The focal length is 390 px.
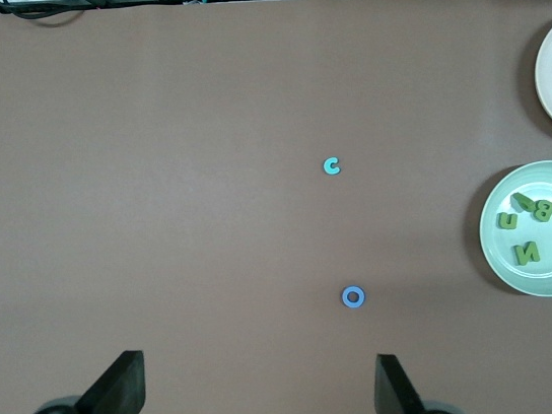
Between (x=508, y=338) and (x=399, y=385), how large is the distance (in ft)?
1.894

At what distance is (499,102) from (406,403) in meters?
0.604

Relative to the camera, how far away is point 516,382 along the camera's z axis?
57.9 cm

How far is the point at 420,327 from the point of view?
59.0 cm

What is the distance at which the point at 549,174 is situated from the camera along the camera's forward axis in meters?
0.571

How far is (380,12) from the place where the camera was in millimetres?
604

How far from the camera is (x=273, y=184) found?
1.995 ft

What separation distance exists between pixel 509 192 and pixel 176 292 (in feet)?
1.745

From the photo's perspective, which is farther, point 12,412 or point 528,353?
point 12,412

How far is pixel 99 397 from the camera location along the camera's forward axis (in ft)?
0.377

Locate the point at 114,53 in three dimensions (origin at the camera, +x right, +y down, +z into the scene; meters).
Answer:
(-0.252, -0.239, 0.627)

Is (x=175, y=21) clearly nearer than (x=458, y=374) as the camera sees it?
No

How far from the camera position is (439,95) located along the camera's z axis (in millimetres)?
596

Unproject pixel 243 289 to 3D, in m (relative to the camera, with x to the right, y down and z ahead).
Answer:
(-0.051, 0.129, 0.608)

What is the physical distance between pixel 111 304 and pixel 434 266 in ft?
1.668

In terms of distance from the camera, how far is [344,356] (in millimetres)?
596
